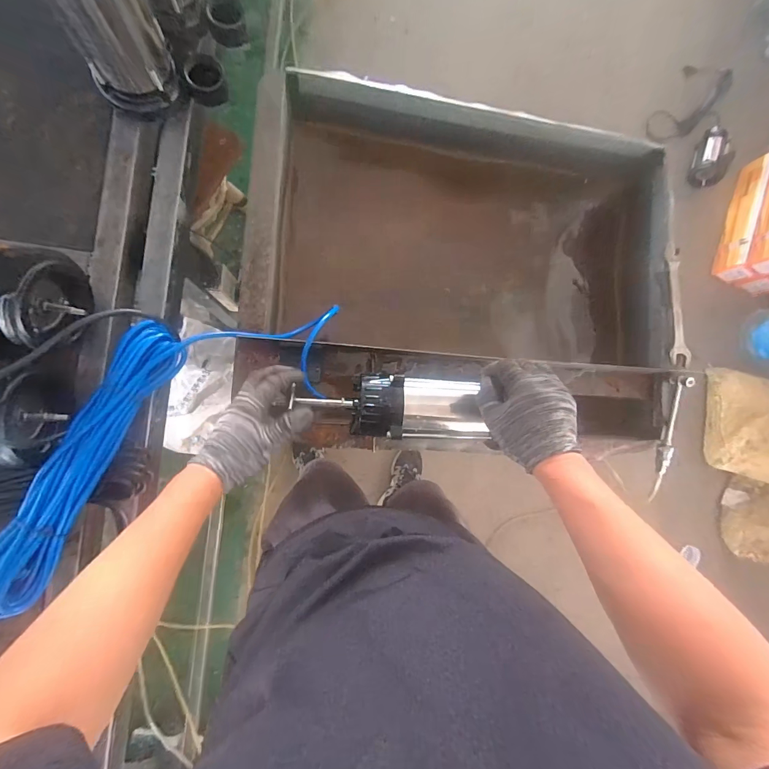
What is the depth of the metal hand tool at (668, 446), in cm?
66.0
